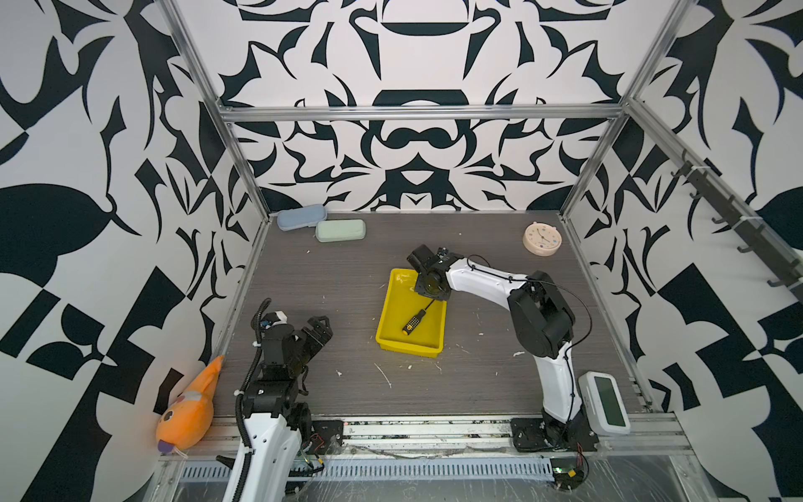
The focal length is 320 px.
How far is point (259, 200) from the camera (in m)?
1.19
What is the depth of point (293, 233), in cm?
118.5
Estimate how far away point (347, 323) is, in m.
0.95
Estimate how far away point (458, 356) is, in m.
0.89
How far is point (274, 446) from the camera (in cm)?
53.8
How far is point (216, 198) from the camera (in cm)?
96.4
